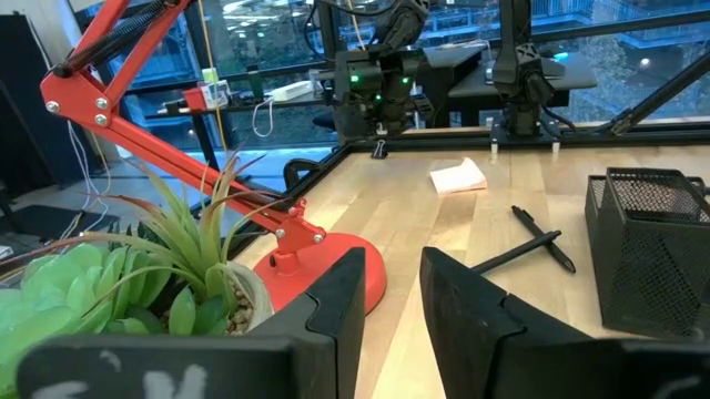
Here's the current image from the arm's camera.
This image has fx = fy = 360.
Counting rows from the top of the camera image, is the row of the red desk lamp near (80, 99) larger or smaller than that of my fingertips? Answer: The row number is smaller for the red desk lamp near (80, 99).
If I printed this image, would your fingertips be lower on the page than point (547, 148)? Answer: Yes.
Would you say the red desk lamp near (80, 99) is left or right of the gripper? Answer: To center on the red desk lamp near (80, 99), the arm must translate left.
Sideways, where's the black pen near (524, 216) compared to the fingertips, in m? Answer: Seen from the wrist camera, the black pen near (524, 216) is offset from the fingertips by 0.200 m to the right.
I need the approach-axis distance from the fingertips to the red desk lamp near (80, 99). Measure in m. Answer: Measured along the approach axis, the fingertips are short of the red desk lamp near (80, 99) by 0.196 m.
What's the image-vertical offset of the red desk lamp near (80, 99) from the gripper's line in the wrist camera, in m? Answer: In the tool frame, the red desk lamp near (80, 99)'s up/down displacement from the approach line is 0.036 m up.
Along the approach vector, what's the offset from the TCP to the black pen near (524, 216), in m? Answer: To be level with the black pen near (524, 216), the gripper must still advance 0.328 m.
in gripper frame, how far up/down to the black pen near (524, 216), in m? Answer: In the gripper's own frame, the vertical correction needed to align with the black pen near (524, 216) is 0.118 m down.
